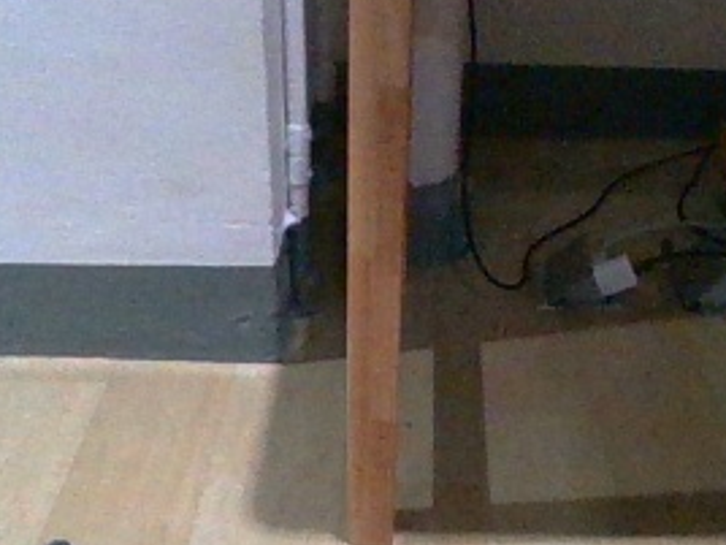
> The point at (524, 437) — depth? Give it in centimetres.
101.5 centimetres.
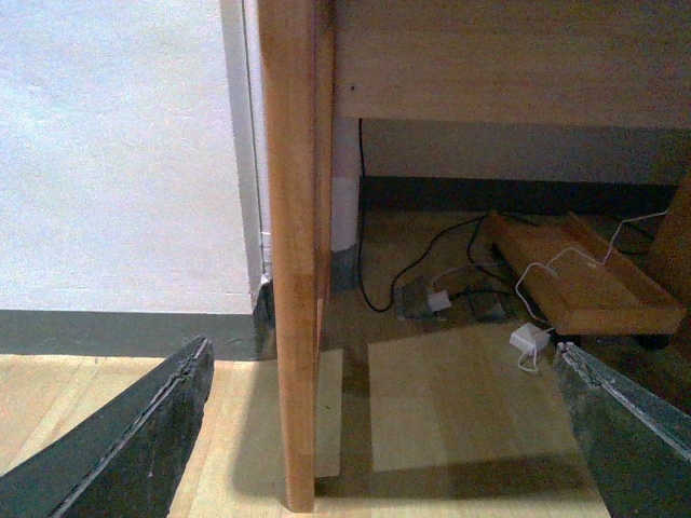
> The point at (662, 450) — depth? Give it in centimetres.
7.2 centimetres.
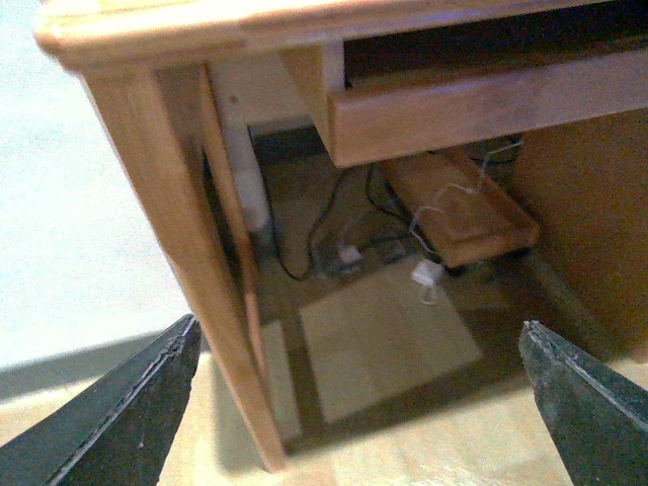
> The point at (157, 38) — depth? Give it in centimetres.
19.2 centimetres.
